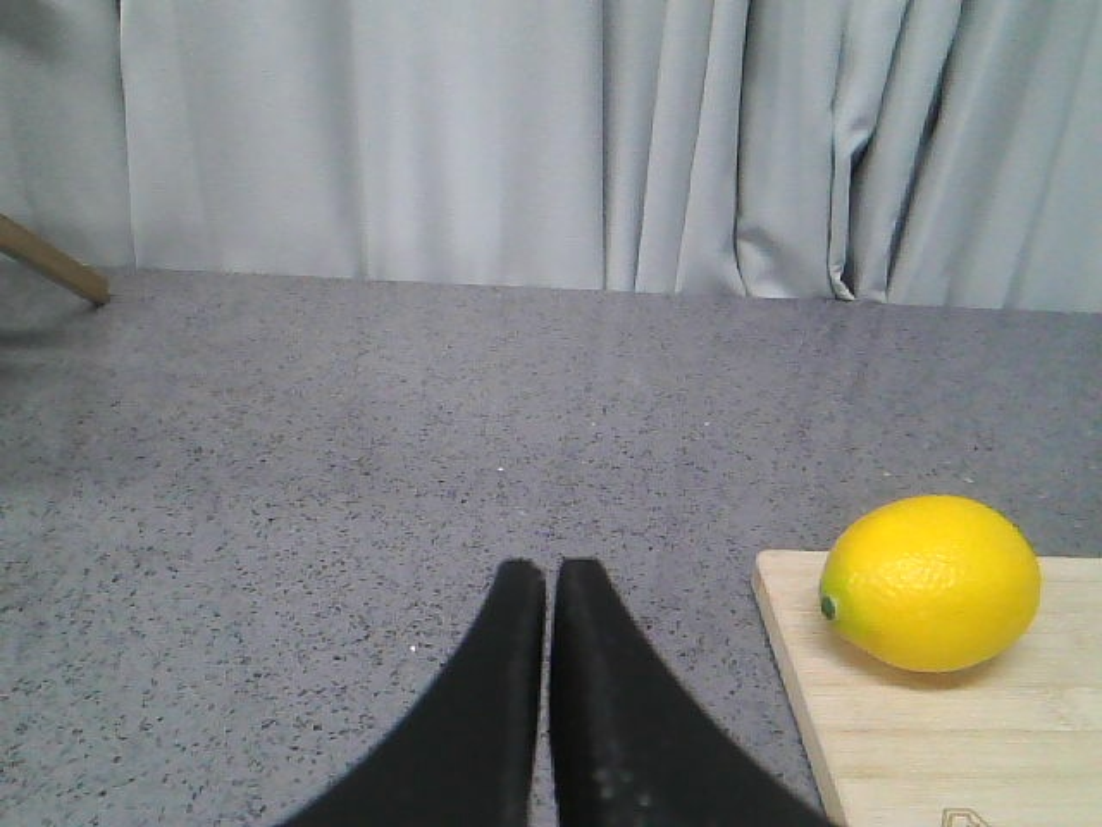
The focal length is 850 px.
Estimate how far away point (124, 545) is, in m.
0.41
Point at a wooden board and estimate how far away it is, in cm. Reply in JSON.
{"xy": [992, 745], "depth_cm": 31.6}
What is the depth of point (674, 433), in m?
0.52
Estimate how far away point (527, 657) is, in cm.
8.7
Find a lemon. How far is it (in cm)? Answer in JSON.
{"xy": [932, 581], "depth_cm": 31.4}
